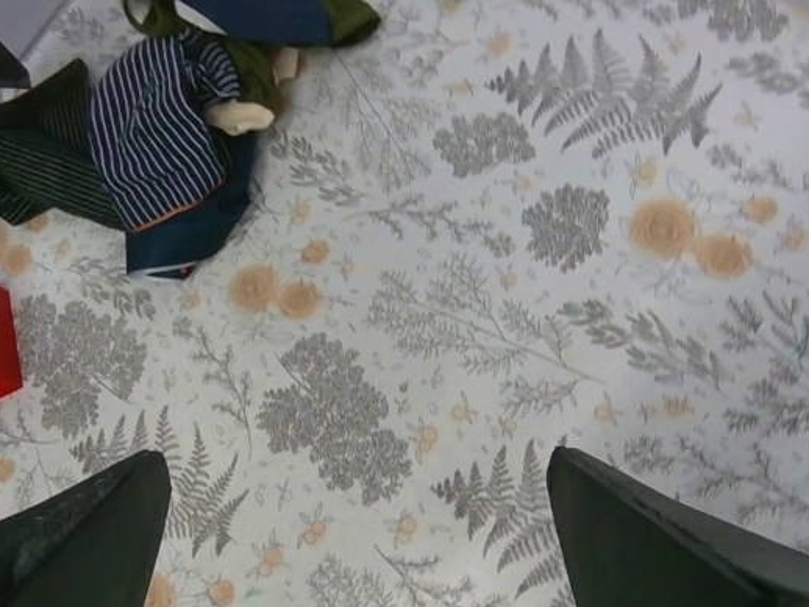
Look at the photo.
If you want to line up with the fabric at (172, 77), is it a left or a right move? left
Depth of the fabric at (172, 77) from the viewer? Give it in metres. Round it. Leave out the unit. 0.47
